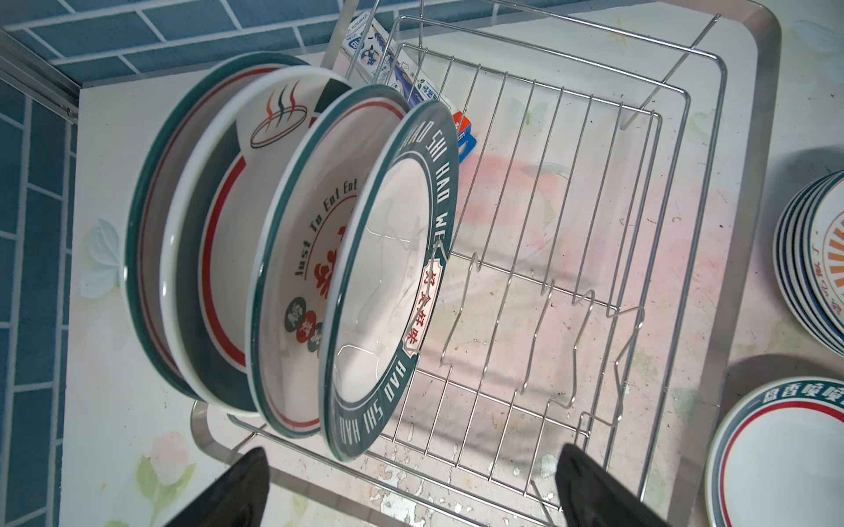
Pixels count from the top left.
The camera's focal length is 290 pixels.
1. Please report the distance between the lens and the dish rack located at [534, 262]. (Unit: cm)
30.6 centimeters.
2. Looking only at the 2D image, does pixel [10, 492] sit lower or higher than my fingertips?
Lower.
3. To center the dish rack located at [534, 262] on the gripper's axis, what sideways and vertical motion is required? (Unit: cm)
13.2 centimeters right; 2.8 centimeters down.
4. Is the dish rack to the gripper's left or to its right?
Right.
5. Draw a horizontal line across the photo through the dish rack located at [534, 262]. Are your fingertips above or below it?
Below.
